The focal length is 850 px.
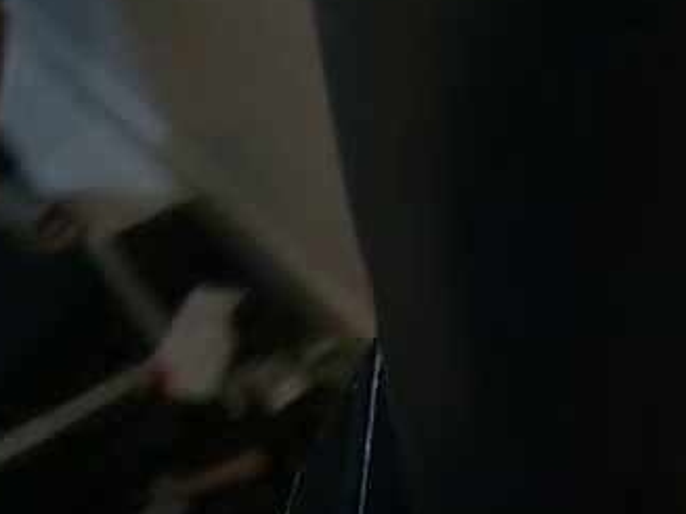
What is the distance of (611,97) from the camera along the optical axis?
0.160 feet

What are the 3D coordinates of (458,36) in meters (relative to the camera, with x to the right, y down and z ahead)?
(0.007, -0.013, 0.048)

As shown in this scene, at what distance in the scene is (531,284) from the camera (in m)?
0.06

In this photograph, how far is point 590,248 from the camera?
0.179ft

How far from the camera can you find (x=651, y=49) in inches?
1.87

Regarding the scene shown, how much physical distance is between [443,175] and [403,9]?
11 millimetres

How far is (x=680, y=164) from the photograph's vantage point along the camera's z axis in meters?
0.05

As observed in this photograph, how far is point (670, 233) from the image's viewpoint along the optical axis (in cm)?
5.5

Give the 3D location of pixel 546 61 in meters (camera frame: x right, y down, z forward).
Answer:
(0.012, -0.011, 0.048)

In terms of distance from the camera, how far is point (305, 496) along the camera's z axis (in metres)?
0.07

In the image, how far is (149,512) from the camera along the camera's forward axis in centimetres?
102.5

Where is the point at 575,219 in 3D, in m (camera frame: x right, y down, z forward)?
(0.015, -0.002, 0.053)

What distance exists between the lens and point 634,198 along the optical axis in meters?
0.05
